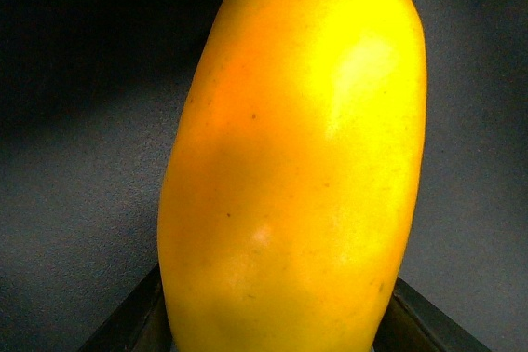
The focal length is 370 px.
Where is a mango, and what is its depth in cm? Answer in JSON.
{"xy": [291, 182], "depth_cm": 6.2}
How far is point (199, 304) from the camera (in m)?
0.070
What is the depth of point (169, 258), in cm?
7.5
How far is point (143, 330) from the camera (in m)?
0.073
